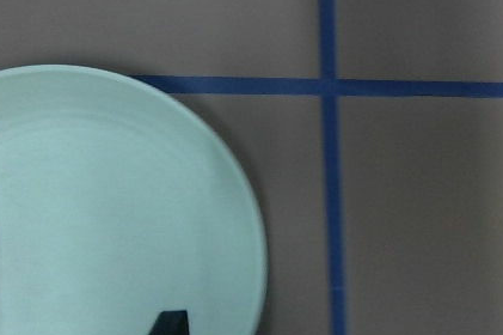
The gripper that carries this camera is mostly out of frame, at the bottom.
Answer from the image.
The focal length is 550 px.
Robot, is the pale green plate at <110, 207> under 80 mm from your finger tips?
(A) Yes (B) No
-> B
